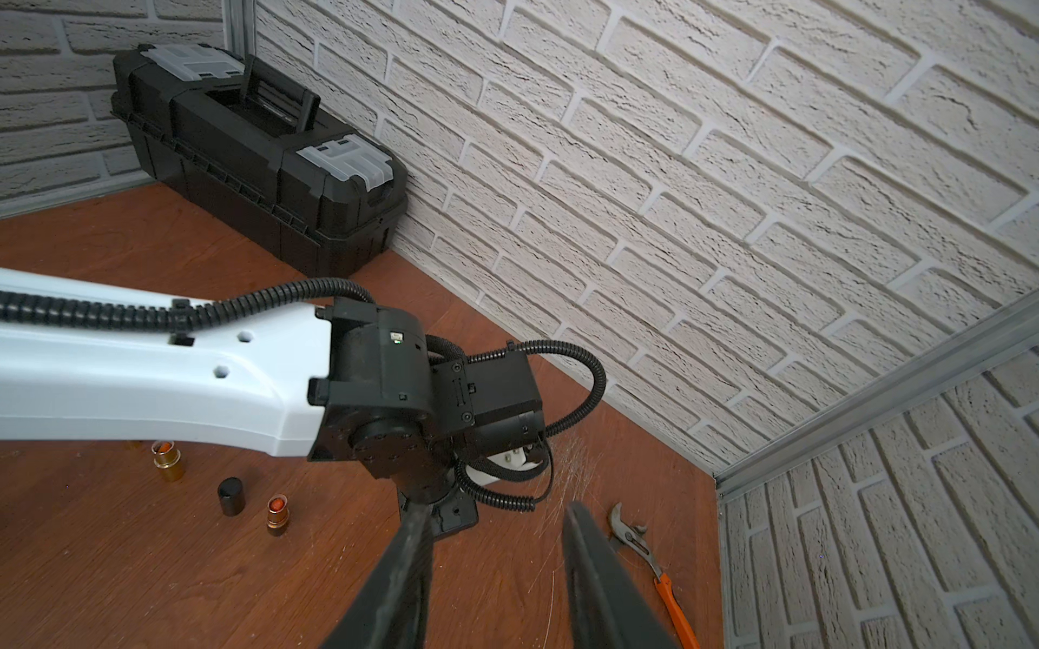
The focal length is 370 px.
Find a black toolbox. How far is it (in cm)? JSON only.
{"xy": [232, 133], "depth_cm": 51.0}
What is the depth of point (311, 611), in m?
0.359
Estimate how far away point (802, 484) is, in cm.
57.9
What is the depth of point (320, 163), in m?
0.523
